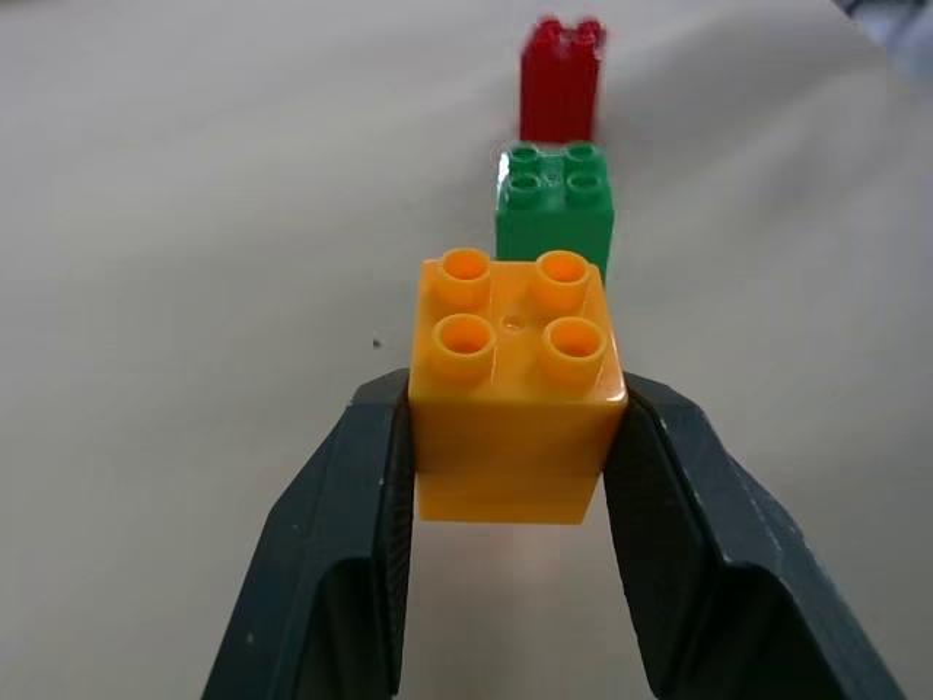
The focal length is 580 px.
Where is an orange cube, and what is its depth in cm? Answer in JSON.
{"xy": [516, 387], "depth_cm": 8.6}
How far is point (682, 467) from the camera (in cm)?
6.8
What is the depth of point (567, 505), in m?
0.102
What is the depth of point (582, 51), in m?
0.222
